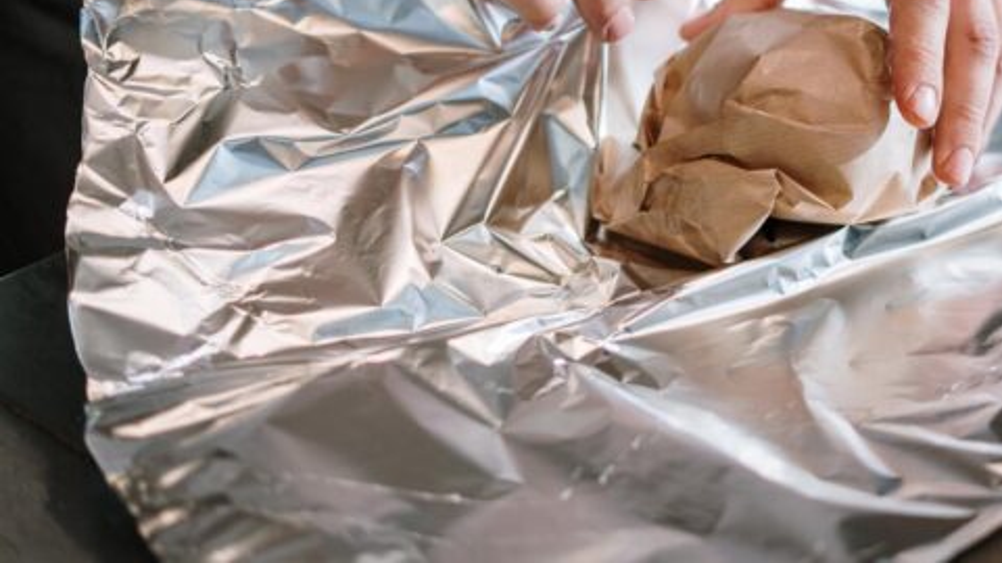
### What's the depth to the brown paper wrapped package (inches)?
About 32.9 inches.

